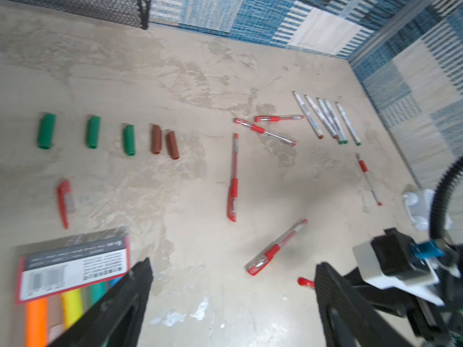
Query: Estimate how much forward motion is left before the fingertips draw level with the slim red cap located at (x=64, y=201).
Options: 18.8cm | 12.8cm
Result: 12.8cm
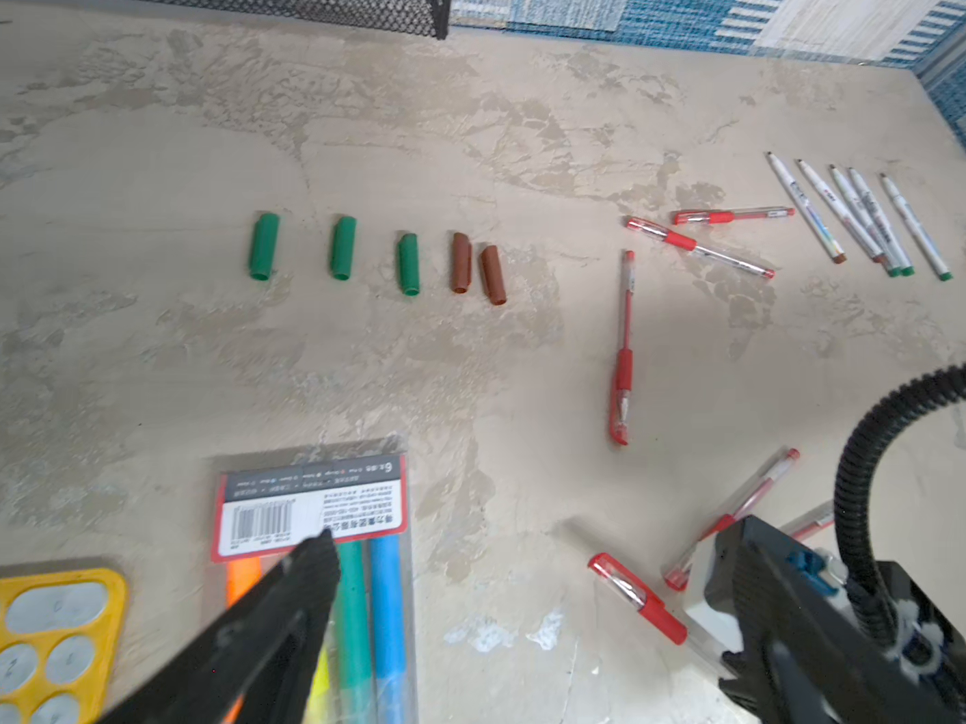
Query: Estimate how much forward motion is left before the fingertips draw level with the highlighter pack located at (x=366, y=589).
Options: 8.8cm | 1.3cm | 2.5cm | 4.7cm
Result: 8.8cm
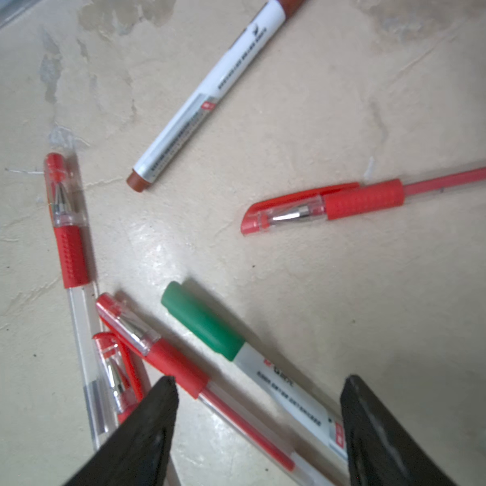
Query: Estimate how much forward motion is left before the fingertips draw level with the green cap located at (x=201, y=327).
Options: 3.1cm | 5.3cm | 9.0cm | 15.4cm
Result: 3.1cm
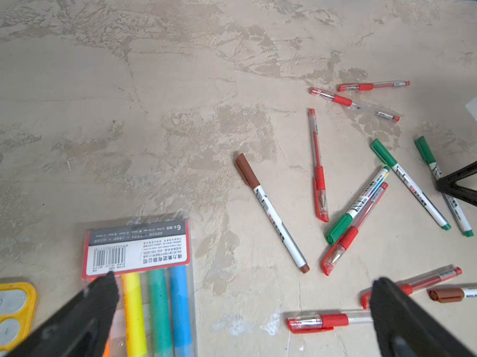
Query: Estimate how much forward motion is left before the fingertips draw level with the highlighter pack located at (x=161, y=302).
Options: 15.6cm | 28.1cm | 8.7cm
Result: 8.7cm
